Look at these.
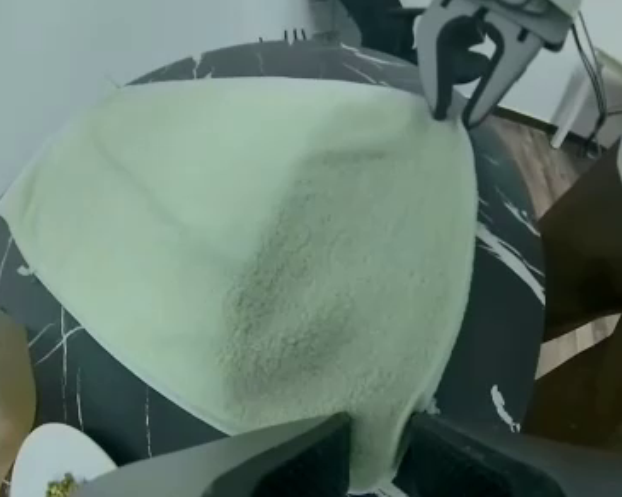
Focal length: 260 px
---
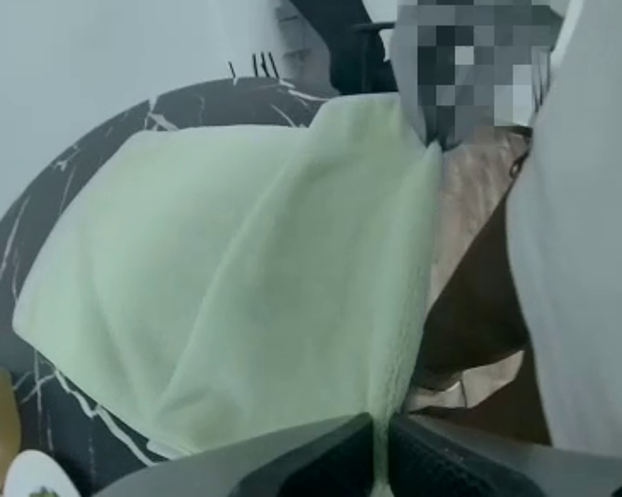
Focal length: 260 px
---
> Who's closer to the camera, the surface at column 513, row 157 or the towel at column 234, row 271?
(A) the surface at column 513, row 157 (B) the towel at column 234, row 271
B
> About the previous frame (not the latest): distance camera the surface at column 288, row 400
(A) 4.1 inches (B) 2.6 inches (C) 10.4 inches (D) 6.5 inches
A
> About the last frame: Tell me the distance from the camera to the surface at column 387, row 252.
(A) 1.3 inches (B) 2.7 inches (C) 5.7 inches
C
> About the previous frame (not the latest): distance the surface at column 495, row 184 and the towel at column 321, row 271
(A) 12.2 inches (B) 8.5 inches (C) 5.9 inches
C
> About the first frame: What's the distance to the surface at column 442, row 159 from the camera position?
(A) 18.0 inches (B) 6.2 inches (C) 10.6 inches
B
